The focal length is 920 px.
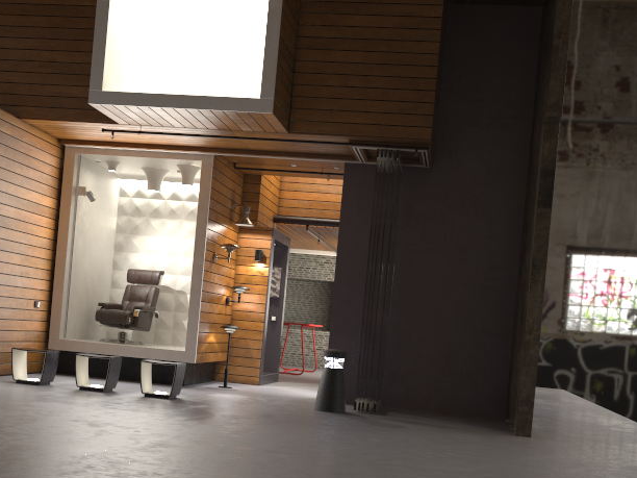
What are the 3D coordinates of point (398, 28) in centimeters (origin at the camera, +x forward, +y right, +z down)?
(1049, 87, -230)

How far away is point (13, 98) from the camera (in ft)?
36.4

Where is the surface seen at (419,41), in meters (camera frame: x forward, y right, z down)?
(10.46, 1.11, -2.16)

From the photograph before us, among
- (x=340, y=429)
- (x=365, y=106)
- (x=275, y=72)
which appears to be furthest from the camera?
(x=365, y=106)

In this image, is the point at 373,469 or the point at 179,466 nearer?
the point at 179,466

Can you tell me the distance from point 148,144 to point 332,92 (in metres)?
2.76

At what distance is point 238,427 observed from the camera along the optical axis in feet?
25.5

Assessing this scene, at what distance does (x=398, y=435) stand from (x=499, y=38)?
5.68m

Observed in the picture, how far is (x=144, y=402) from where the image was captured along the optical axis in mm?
9241

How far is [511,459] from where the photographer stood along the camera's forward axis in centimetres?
726

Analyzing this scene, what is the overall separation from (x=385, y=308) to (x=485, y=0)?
13.3 ft

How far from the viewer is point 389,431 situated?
28.1ft

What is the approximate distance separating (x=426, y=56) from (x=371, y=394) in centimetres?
381

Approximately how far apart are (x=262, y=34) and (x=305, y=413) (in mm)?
4756

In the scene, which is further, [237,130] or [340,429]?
[237,130]

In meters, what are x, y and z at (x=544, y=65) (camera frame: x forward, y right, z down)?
(10.31, 2.45, -1.87)

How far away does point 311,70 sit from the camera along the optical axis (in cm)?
1058

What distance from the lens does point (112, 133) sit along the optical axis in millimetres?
10930

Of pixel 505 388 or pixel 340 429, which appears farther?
pixel 505 388

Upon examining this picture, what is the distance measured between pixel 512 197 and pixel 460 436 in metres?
3.83

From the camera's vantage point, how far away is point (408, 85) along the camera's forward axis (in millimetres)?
10399

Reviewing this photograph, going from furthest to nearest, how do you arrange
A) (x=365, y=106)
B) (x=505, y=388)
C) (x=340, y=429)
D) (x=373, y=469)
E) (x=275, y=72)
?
1. (x=505, y=388)
2. (x=365, y=106)
3. (x=275, y=72)
4. (x=340, y=429)
5. (x=373, y=469)

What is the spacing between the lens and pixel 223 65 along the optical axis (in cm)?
1156
